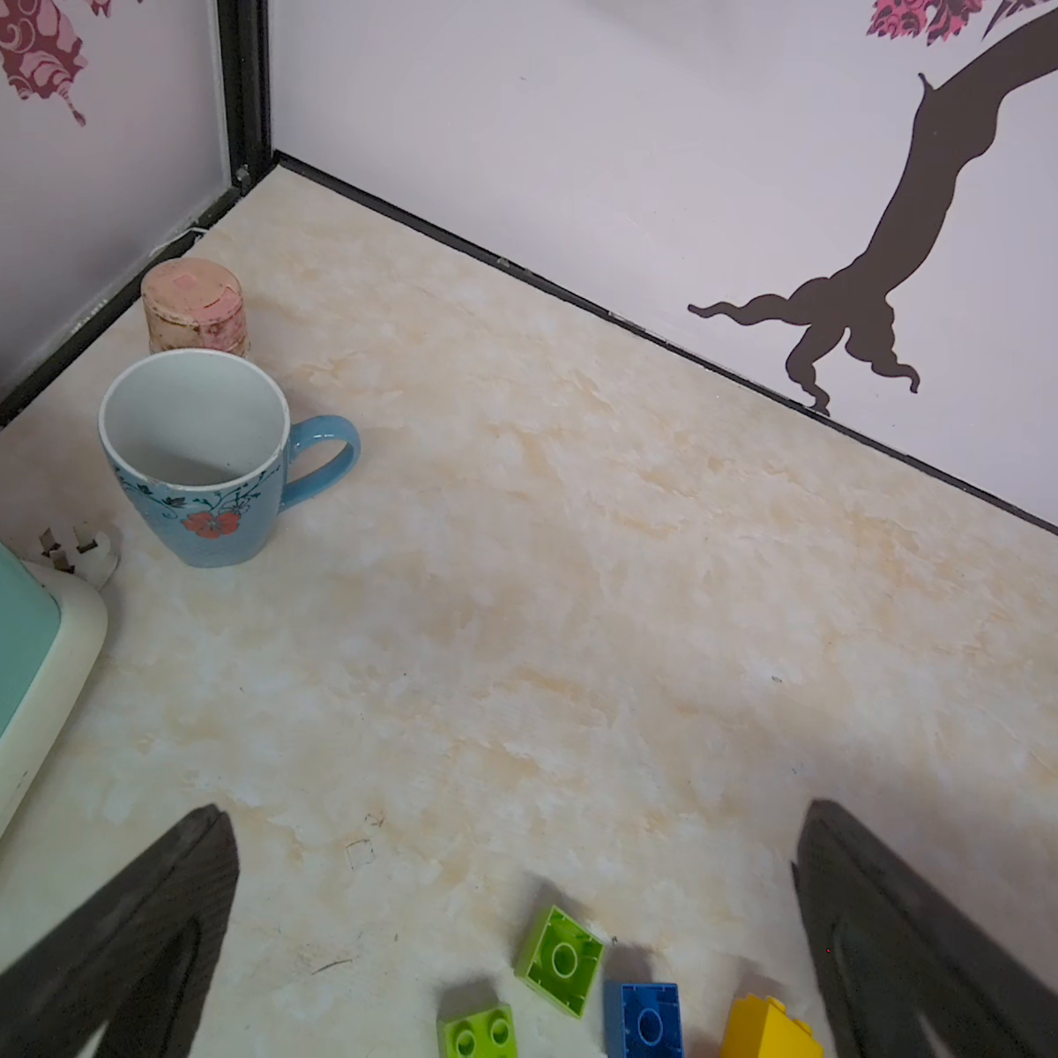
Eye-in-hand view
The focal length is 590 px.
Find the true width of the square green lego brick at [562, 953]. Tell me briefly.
Close to 3.7 cm.
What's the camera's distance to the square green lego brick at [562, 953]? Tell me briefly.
It's roughly 29.2 cm from the lens.
